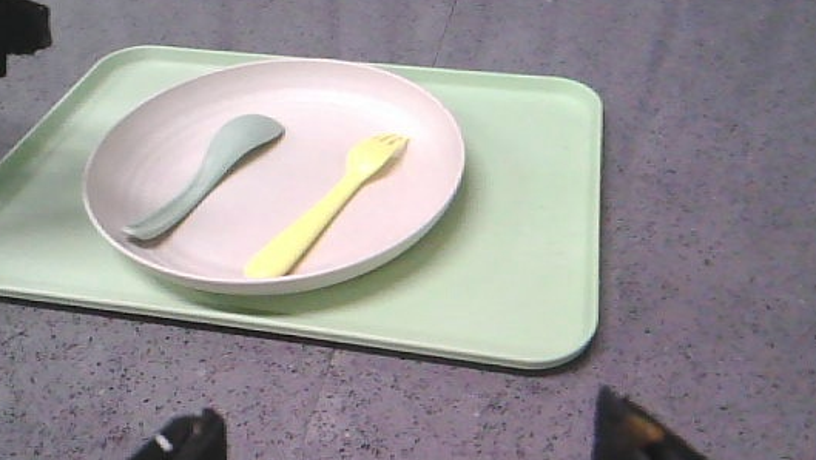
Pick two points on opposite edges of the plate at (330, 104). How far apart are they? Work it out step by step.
True span ~ 22.0 cm
Opposite edges: (84, 176), (461, 176)
Apparent span = 461 - 84 = 377 px
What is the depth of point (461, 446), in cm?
34.3
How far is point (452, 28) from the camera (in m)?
0.643
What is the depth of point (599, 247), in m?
0.435
